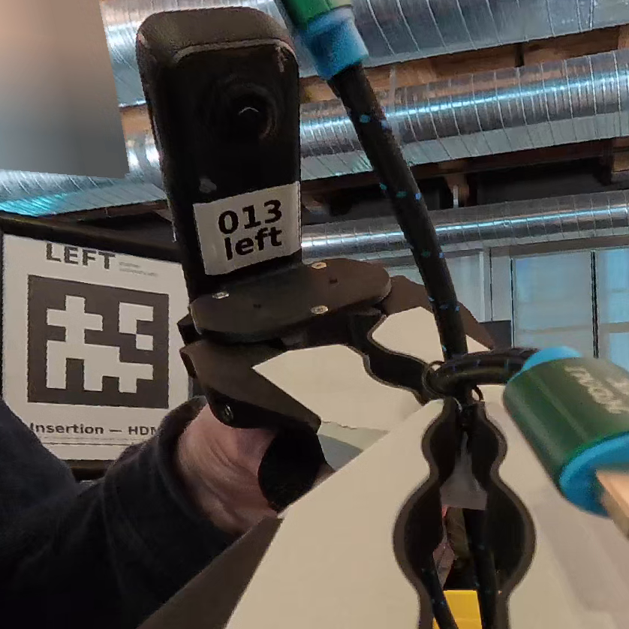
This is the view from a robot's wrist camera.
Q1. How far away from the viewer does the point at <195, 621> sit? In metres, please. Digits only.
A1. 0.076

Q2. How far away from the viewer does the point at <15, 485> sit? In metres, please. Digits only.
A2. 0.385

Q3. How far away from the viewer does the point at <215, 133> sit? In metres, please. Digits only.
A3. 0.220

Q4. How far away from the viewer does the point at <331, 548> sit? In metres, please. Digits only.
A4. 0.085

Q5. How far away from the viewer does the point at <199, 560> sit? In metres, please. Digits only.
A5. 0.292

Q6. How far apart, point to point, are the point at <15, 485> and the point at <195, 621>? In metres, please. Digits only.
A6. 0.350

